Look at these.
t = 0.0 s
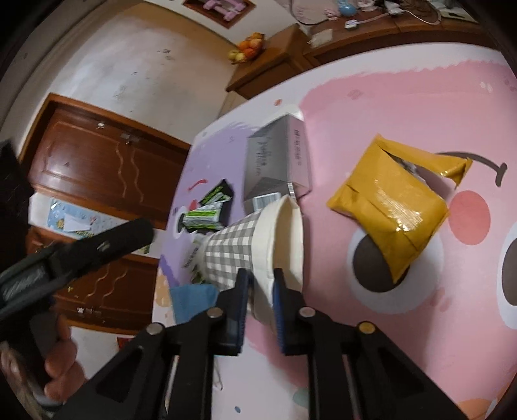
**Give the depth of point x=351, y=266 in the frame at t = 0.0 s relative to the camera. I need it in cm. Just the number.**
12.1

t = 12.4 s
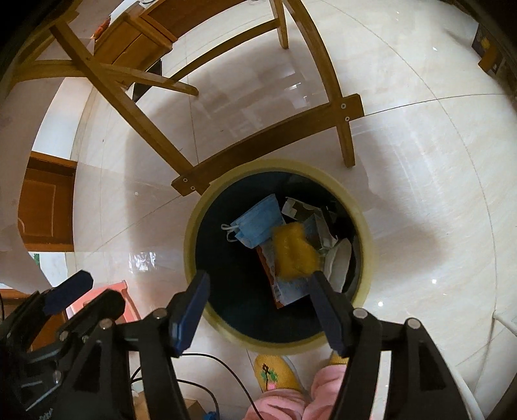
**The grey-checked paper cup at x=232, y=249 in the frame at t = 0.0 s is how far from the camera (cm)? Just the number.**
14.0

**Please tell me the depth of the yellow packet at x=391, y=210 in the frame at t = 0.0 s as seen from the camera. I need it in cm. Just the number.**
9.2

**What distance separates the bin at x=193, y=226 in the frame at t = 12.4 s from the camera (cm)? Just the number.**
25.4

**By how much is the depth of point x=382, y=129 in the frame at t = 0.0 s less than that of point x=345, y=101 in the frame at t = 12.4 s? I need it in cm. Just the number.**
14.6

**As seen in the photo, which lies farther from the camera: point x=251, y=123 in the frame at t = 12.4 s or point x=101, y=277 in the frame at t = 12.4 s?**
point x=101, y=277 in the frame at t = 12.4 s

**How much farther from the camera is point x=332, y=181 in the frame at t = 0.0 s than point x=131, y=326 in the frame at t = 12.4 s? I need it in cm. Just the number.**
8.3

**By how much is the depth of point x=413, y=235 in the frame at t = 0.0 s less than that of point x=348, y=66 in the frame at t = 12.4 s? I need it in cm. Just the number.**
33.0

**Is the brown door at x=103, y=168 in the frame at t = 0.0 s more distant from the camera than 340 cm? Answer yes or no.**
No.

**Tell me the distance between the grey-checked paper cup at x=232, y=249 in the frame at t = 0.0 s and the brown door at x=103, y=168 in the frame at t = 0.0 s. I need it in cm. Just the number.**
202.2

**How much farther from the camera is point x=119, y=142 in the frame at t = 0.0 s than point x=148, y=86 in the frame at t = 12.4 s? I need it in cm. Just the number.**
68.5

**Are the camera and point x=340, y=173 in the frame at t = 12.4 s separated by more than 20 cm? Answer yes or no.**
Yes.

